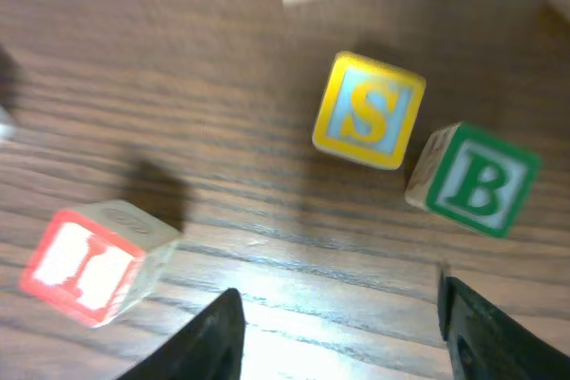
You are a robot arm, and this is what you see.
**Turn this picture upside down. Is the block at (373, 95) then on the left or right of the cube at (106, 248)?**
left

**If we keep only the pixel columns to the left of the block at (373, 95)'s center, is the cube at (106, 248)'s center kept?**
yes

